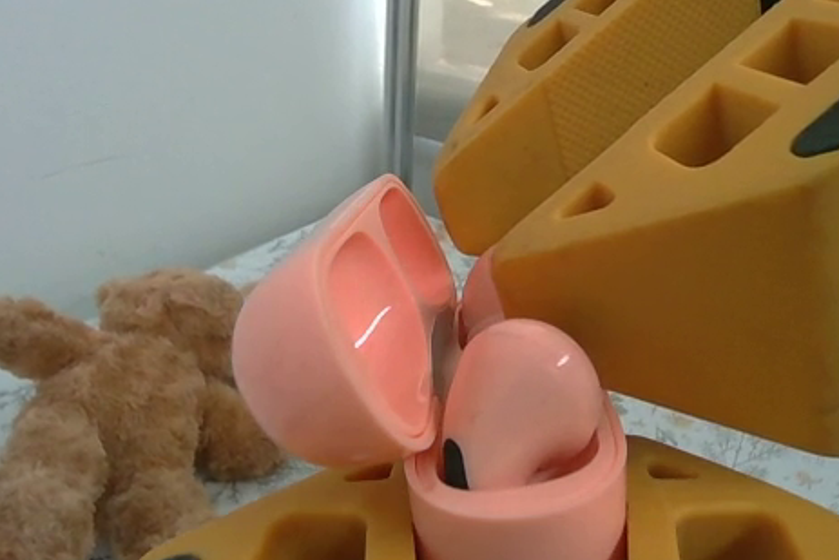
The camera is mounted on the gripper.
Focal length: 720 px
> With pixel x growing to the right, is the x of the lid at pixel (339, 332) minus the x of the seated earbud at pixel (524, 405) positive or negative?
negative
> Starting at the seated earbud at pixel (524, 405) and applying the offset to the lid twice, on which side of the lid do you land, left or right?
left
